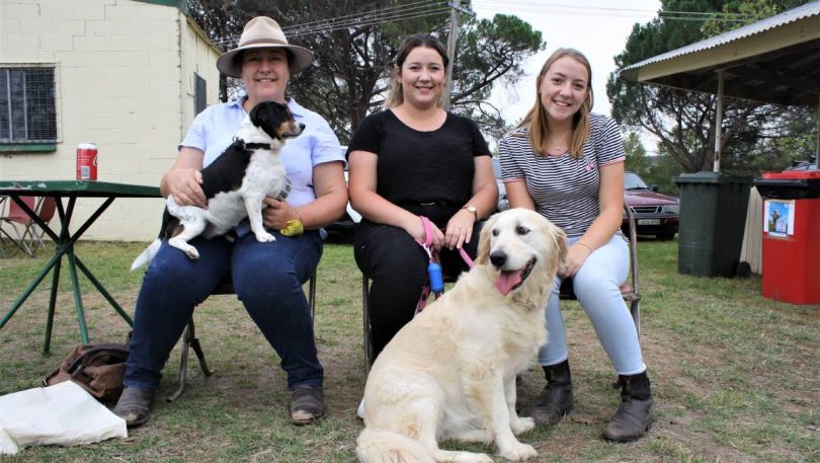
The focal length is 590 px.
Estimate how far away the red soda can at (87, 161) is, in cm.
336.1
